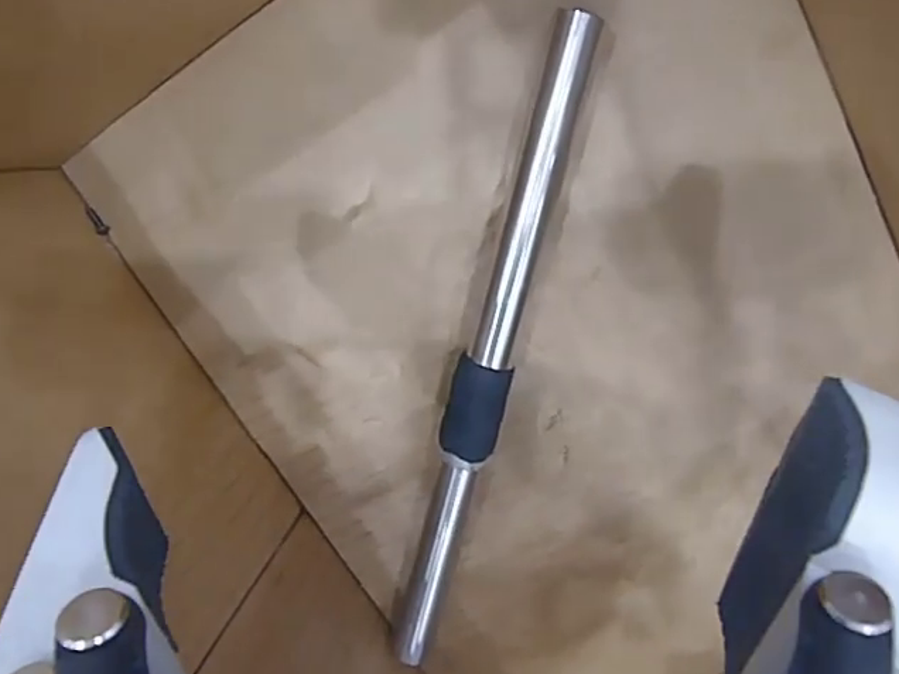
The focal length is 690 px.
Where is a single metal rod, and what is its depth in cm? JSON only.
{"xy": [510, 290], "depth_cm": 21.3}
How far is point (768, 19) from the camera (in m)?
0.191
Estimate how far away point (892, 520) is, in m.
0.078
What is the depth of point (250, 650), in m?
0.203
